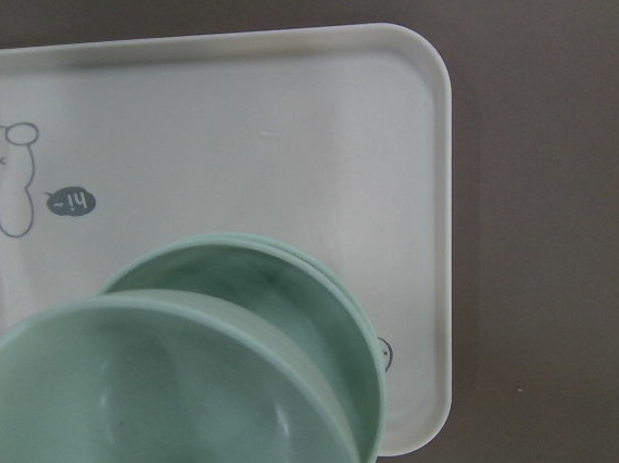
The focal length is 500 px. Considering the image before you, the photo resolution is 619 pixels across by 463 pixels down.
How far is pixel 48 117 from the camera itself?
0.897 feet

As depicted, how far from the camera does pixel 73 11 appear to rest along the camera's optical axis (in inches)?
10.45

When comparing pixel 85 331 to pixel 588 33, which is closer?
pixel 85 331

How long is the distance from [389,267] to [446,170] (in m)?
0.058

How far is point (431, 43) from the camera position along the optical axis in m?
0.249

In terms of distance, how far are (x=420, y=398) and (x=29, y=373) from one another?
18.9 centimetres

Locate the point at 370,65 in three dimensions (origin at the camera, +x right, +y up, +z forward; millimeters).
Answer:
(31, 83, 252)

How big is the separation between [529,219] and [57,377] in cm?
22.6

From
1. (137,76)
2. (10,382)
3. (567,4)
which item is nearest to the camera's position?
(10,382)

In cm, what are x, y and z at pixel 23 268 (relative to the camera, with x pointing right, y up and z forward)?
(-16.2, -2.1, 28.7)

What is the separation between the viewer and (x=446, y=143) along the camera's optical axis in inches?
9.85

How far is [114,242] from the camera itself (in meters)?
0.279

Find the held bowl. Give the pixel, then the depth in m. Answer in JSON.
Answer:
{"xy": [166, 416], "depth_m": 0.203}

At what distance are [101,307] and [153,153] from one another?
0.109m

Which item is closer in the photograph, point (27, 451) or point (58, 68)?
point (27, 451)

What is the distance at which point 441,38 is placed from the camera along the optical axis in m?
0.248

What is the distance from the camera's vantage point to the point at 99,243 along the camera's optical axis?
0.919ft

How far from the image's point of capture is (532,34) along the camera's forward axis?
0.797 feet
